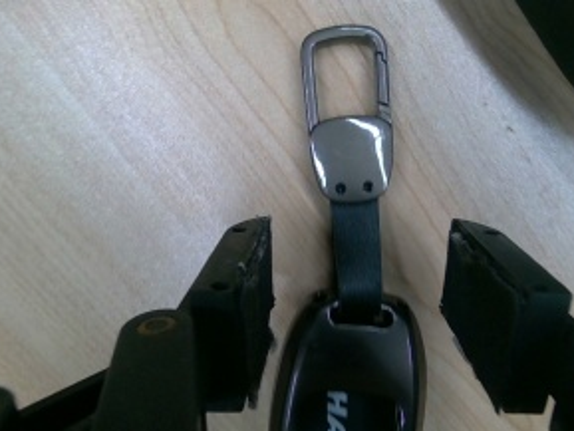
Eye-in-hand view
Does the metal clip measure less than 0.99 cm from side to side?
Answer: no
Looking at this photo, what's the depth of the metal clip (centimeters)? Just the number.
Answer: 10.6
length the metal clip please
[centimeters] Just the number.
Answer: 4.4
